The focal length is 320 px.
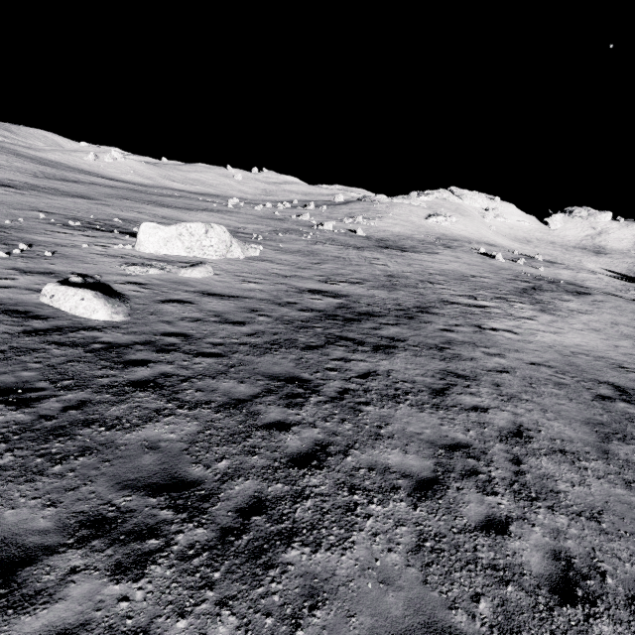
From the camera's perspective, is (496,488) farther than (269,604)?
Yes

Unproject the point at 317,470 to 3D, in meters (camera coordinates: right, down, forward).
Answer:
(0.01, 2.71, 5.62)

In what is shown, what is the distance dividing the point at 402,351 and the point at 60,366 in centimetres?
1022

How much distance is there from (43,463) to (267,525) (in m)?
3.51

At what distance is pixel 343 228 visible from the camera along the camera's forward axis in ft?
197

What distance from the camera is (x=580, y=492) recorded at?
6.43 metres

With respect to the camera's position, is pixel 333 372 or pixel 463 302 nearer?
pixel 333 372

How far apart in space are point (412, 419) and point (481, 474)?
183 cm

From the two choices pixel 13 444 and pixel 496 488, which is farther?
pixel 496 488

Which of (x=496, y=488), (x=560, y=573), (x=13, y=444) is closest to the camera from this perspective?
(x=560, y=573)

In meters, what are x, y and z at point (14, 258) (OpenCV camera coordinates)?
(-13.05, -2.54, 13.67)

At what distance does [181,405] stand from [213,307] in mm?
6652

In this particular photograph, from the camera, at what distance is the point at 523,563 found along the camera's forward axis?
15.4 ft

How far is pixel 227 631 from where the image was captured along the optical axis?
329 cm

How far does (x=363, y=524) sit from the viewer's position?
4.78 meters

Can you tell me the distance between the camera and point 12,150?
7125 cm

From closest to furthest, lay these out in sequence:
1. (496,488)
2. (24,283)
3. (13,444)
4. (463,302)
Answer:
1. (13,444)
2. (496,488)
3. (24,283)
4. (463,302)

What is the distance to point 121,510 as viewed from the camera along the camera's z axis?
4305mm

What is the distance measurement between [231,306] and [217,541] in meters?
10.0

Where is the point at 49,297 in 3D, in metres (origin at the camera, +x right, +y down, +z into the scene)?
(-8.80, -0.67, 10.41)

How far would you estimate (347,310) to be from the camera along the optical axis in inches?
628

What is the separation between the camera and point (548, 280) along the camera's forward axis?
41312 mm

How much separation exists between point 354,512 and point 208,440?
2849 millimetres
